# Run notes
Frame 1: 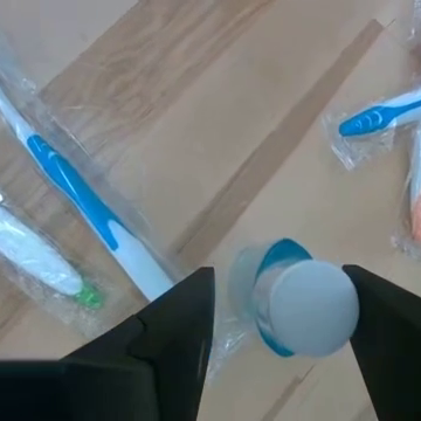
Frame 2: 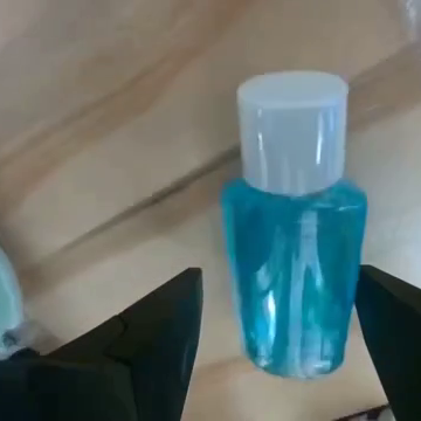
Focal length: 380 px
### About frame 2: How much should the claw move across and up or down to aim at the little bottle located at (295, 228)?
0.1 centimeters right and 2.3 centimeters up

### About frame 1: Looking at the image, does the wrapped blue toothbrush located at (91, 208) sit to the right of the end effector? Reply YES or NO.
NO

